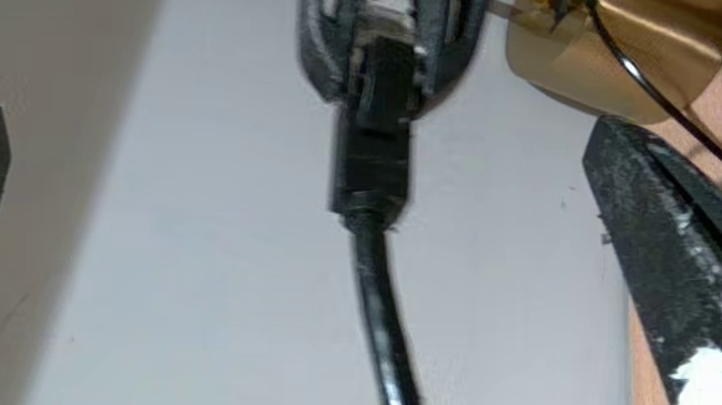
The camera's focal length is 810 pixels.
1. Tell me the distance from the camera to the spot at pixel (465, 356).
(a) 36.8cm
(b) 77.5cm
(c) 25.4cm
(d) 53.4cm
d
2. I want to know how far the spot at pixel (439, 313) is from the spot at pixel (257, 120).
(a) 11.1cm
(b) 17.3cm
b
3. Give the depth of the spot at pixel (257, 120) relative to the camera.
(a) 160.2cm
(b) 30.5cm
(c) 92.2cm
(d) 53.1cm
d
